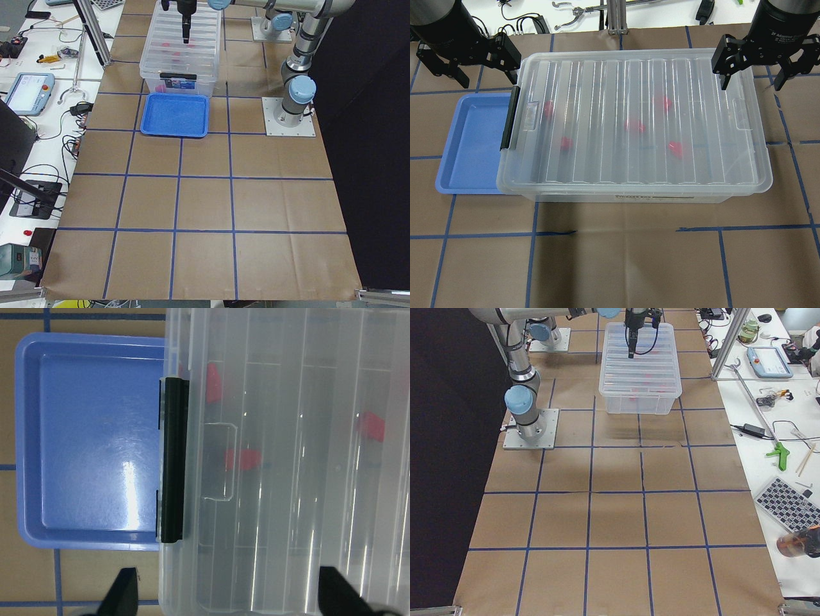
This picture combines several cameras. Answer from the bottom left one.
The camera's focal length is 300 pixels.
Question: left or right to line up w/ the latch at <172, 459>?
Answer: left

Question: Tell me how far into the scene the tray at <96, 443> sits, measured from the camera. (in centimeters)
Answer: 48.4 centimetres

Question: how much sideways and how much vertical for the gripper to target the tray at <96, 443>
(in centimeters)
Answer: 19.3 centimetres left; 5.6 centimetres up

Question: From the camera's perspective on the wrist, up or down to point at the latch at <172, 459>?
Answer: up

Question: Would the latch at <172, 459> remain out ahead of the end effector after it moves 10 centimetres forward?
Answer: yes

